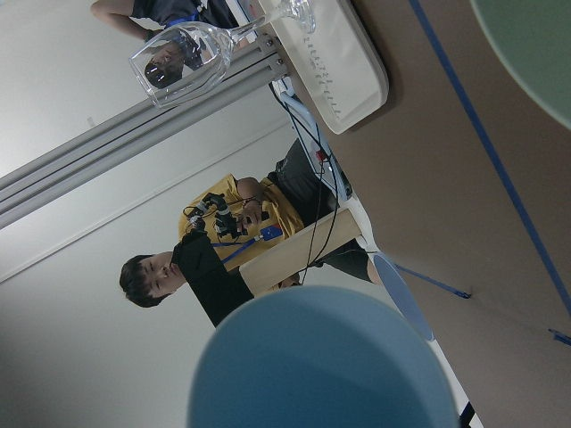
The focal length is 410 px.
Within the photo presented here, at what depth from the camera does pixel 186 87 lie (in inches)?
17.64

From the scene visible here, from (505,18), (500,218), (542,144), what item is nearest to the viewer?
(505,18)

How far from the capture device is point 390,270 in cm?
89.1

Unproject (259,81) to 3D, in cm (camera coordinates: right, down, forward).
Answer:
(-4.2, -21.0, 64.6)

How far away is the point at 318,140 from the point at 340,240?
15.10 inches

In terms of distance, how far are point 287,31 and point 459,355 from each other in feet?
1.757

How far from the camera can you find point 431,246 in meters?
0.498

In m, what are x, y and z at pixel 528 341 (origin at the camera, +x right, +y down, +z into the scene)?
(0.234, 0.121, 0.398)

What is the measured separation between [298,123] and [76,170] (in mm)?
667

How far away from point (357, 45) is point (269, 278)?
96.8 centimetres

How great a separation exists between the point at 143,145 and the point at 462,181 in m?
0.467

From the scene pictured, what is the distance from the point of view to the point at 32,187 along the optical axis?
0.590 meters

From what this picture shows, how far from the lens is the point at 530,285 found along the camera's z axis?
0.340 meters

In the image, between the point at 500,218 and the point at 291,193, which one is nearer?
the point at 500,218

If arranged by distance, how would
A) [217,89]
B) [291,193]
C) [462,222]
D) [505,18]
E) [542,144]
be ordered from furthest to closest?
[291,193] > [217,89] > [462,222] > [542,144] > [505,18]

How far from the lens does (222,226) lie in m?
1.396

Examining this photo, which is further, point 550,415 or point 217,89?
point 217,89

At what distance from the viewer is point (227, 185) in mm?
1816

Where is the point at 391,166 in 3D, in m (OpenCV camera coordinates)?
(0.122, -0.058, 0.481)

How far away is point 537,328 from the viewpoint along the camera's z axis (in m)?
0.368

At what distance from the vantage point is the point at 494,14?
153 millimetres

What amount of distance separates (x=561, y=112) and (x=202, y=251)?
1.168 metres

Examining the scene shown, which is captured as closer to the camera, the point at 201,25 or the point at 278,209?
the point at 201,25
